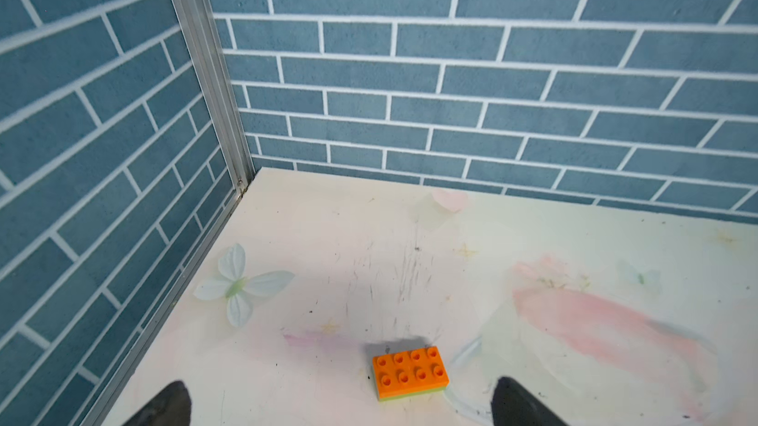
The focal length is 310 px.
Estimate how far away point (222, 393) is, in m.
0.298
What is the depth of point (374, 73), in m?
0.415
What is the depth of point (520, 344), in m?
0.317
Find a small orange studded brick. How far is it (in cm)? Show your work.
Position in the image: (410, 372)
Opposite edges: (375, 379), (443, 366)
Apparent size = sqrt((443 - 375)^2 + (379 - 366)^2) = 69 px
Physical size ≈ 6.4 cm
Distance = focal length * physical size / apparent size = 310 * 6.4 / 69 = 28.8 cm
